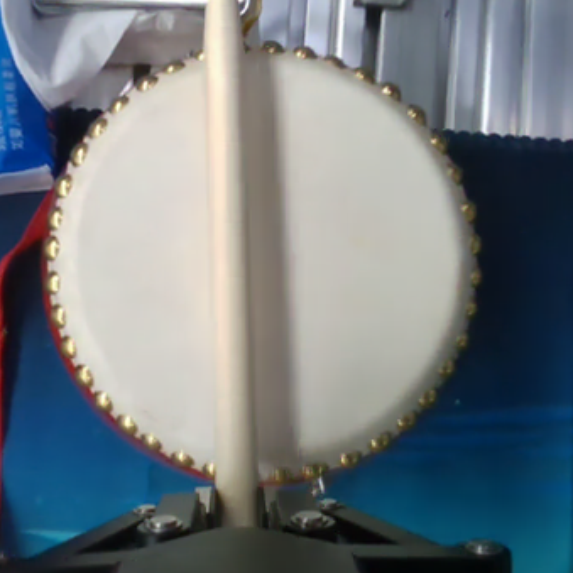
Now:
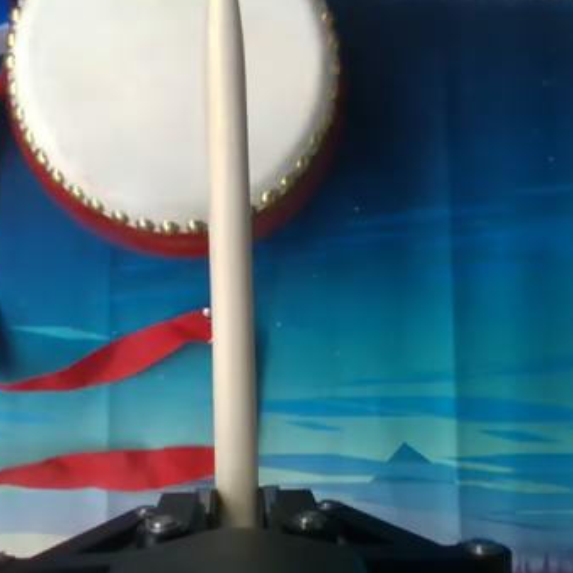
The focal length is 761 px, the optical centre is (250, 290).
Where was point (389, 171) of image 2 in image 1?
[502, 355]
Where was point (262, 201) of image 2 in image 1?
[371, 447]
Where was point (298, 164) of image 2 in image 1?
[420, 401]
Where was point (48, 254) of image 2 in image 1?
[76, 440]
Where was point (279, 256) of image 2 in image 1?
hidden
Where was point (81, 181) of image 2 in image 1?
[137, 414]
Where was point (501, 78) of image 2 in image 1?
out of view
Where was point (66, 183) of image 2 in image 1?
[116, 412]
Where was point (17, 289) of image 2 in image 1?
[35, 484]
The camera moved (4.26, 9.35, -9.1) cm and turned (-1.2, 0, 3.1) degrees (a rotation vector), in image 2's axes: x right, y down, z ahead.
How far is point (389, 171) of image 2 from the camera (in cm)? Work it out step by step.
Match in image 1: (502, 355)
Lens distortion: small
Corrected for the turn = (502, 355) rotated by (1.2, 0, -3.1) degrees = (504, 325)
Disparity in y = 325 - 171 = 154 px
Pixels from centre = 325 - 290 = 35 px
Depth = (focal length * move down - pixels from centre * move ahead) / disparity = (761 * 9.35 - 35 * (-9.1)) / 154 = (7115.35 - (-318.5)) / 154 = 7433.85 / 154 = 48.3 cm
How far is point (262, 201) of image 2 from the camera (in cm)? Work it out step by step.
Match in image 1: (371, 447)
Lens distortion: small
Corrected for the turn = (371, 447) rotated by (1.2, 0, -3.1) degrees = (378, 424)
Disparity in y = 424 - 201 = 223 px
Pixels from centre = 424 - 290 = 134 px
Depth = (focal length * move down - pixels from centre * move ahead) / disparity = (761 * 9.35 - 134 * (-9.1)) / 223 = (7115.35 - (-1219.4)) / 223 = 8334.75 / 223 = 37.4 cm
